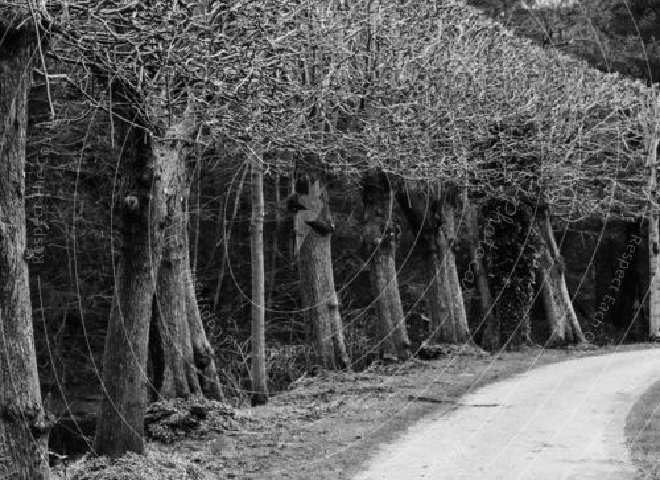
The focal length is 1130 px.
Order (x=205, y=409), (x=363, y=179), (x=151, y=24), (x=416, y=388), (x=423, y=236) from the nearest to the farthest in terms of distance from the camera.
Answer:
(x=151, y=24)
(x=205, y=409)
(x=416, y=388)
(x=363, y=179)
(x=423, y=236)

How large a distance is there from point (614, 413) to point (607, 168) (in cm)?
1995

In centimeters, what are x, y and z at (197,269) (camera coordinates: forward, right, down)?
(4106, -485, 106)

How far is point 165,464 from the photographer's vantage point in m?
16.3

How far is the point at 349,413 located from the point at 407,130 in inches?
308

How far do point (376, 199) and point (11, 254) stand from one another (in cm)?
1893

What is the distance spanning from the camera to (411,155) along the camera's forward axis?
27.7 metres

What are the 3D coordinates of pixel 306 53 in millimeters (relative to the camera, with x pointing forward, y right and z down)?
(21648, -445, -3571)

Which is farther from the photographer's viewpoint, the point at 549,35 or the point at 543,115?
the point at 549,35

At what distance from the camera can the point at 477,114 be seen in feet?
97.8

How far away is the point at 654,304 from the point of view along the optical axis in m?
40.8

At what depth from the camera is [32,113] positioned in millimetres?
31104

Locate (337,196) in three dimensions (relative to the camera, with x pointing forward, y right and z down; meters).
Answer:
(42.47, 0.27, -1.64)

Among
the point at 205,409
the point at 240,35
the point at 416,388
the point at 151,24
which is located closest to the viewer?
the point at 151,24

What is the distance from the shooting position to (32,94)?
30798mm

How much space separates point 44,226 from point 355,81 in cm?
1081

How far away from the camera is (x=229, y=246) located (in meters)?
43.0

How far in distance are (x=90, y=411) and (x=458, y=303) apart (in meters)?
11.7

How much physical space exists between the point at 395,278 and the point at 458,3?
7.83 metres

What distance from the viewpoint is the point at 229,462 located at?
16919mm

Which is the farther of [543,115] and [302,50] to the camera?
[543,115]

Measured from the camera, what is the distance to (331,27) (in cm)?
2284

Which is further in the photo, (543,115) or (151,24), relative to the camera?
(543,115)
